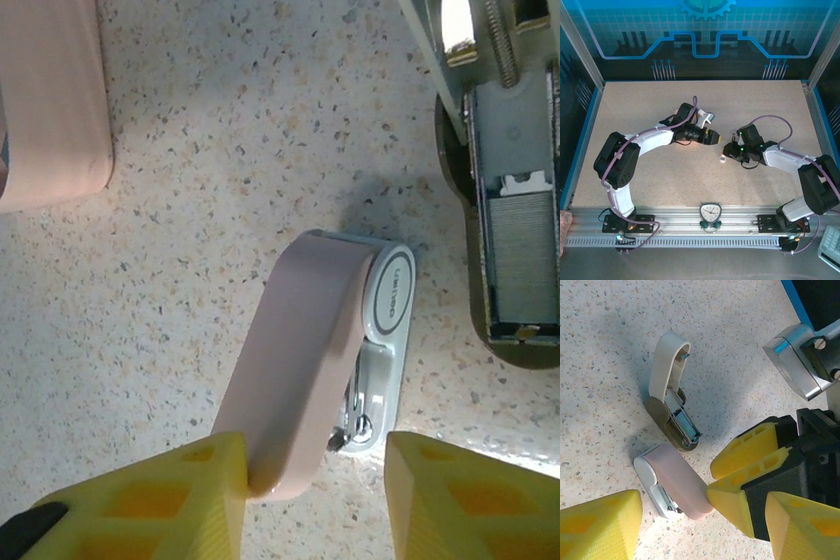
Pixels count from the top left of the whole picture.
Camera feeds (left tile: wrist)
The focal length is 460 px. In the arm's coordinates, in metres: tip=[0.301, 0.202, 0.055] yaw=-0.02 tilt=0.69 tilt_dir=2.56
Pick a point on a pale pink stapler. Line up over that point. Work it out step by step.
Pale pink stapler: pixel (307, 362)
Going straight down, the gripper lands at: (337, 439)
Gap right in the picture ≈ -0.006 m
Gap up in the picture ≈ 0.017 m
Picture right, in the arm's axes = (cos(yaw), sin(yaw)) = (cos(-0.02), sin(-0.02)) = (1.000, -0.020)
Picture up, in the arm's axes = (-sin(yaw), cos(yaw)) = (0.020, 1.000)
Move = gap right * picture right + gap up * picture up = -0.006 * (1.000, -0.020) + 0.017 * (0.020, 1.000) = (-0.006, 0.017) m
Target = tip + move = (0.301, 0.202) + (-0.006, 0.017) = (0.295, 0.219) m
Distance to move = sqrt((-0.006)^2 + 0.017^2) = 0.018 m
Lined up before moving (within 0.02 m)? 0.018 < 0.02, so yes
